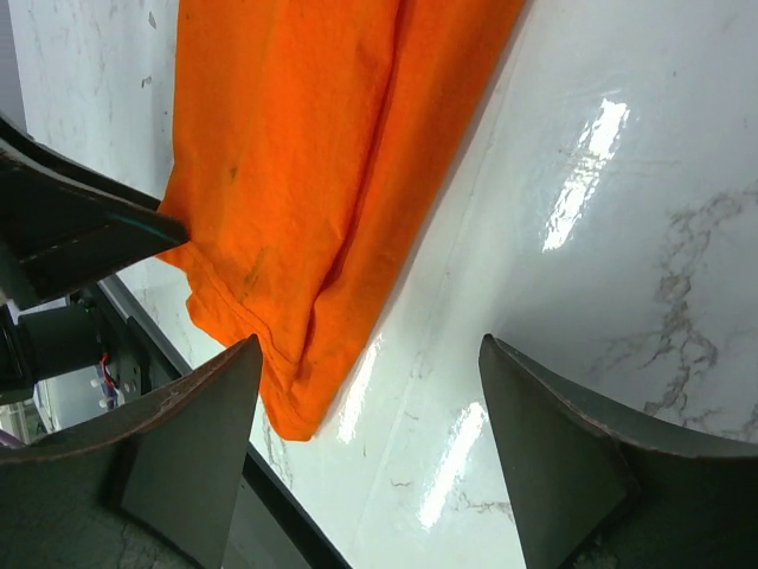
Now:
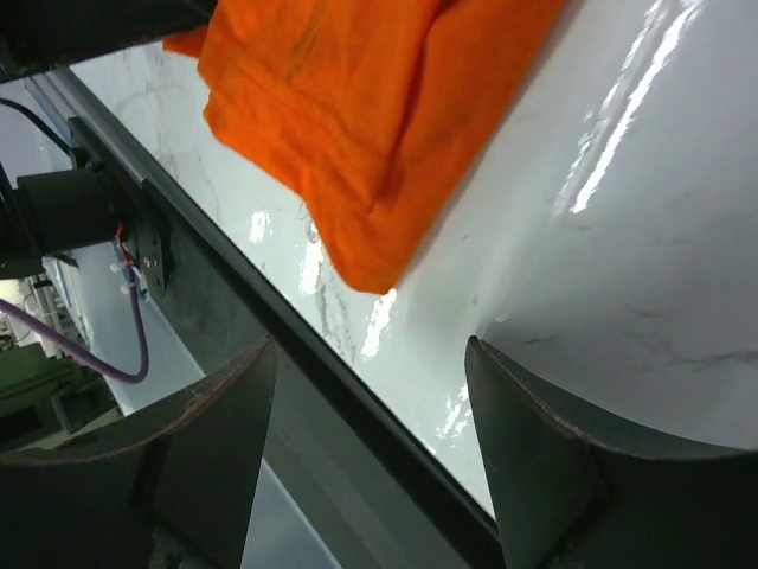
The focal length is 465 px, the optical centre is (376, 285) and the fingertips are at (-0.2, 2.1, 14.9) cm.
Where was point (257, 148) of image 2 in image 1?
[220, 336]
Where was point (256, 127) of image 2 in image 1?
[220, 325]
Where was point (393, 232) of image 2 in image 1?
[308, 404]
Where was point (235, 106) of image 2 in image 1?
[207, 309]
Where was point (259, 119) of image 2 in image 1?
[223, 321]
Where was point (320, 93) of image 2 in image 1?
[259, 314]
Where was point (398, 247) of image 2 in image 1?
[312, 413]
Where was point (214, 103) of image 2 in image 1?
[194, 301]
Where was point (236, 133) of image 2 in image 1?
[207, 324]
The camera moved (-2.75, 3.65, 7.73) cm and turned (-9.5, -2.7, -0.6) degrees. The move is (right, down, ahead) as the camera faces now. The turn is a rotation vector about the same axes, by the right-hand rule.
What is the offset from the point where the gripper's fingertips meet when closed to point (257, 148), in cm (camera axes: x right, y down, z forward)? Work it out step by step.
Same point in image 1: (220, 336)
Lens distortion: small
Without the rotation = (220, 336) rotated by (9.5, 2.7, 0.6) degrees = (245, 257)
Shift in y = 257 − 148 = 109 px
Pixels from centre = 257 − 285 = -28 px
Depth = (focal length × move down − pixels from centre × move ahead) / shift = (465 × 3.65 − (-28) × 7.73) / 109 = (1697.25 − (-216.44)) / 109 = 1913.69 / 109 = 17.6 cm
Right of the camera = (x − centre x) × depth / focal length = (257 − 376) × 17.6 / 465 = -4.5 cm
Down from the camera = (y − centre y) × depth / focal length = (148 − 285) × 17.6 / 465 = -5.2 cm
From the fingertips = (right, down, depth) − fingertips = (-4.5, -5.2, 17.6) − (-0.2, 2.1, 14.9) = (-4.3, -7.3, 2.7) cm
Is that point where the fingertips would close? no
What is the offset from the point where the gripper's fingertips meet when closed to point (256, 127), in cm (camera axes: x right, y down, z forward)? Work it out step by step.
Same point in image 1: (220, 325)
Lens distortion: small
Without the rotation = (220, 325) rotated by (9.5, 2.7, 0.6) degrees = (244, 246)
Shift in y = 246 − 127 = 119 px
Pixels from centre = 246 − 285 = -39 px
Depth = (focal length × move down − pixels from centre × move ahead) / shift = (465 × 3.65 − (-39) × 7.73) / 119 = (1697.25 − (-301.47)) / 119 = 1998.72 / 119 = 16.8 cm
Right of the camera = (x − centre x) × depth / focal length = (256 − 376) × 16.8 / 465 = -4.3 cm
Down from the camera = (y − centre y) × depth / focal length = (127 − 285) × 16.8 / 465 = -5.7 cm
From the fingertips = (right, down, depth) − fingertips = (-4.3, -5.7, 16.8) − (-0.2, 2.1, 14.9) = (-4.1, -7.8, 1.9) cm
Is that point where the fingertips would close? no
